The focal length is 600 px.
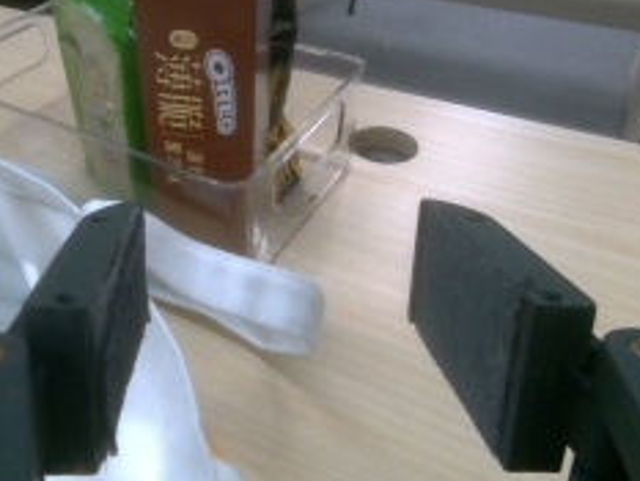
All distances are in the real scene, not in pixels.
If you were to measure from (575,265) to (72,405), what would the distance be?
343 millimetres

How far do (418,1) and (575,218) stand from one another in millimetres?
2111

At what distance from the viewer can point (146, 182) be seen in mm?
296

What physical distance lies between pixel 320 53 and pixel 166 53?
15.0cm

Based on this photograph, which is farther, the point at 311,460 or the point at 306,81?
the point at 306,81

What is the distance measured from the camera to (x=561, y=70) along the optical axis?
1.947 meters

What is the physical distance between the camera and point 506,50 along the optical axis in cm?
203.7

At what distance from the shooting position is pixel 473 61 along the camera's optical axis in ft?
6.427

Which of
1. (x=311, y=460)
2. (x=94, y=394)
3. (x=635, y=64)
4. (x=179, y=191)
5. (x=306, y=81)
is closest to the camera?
(x=94, y=394)

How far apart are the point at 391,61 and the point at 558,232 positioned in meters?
1.646

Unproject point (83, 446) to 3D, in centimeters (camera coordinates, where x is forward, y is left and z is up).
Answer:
(6.9, 2.8, -2.5)

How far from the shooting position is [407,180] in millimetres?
415

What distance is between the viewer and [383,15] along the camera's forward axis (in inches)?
86.69

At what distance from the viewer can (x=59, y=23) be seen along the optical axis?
0.314 m

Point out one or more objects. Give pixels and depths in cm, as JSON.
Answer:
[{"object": "brown Oreo box", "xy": [201, 42], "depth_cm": 24.4}]

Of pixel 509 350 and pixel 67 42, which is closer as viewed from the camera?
pixel 509 350

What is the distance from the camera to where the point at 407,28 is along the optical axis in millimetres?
2120

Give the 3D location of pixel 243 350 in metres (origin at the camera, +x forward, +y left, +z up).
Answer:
(0.299, 0.039, -0.054)
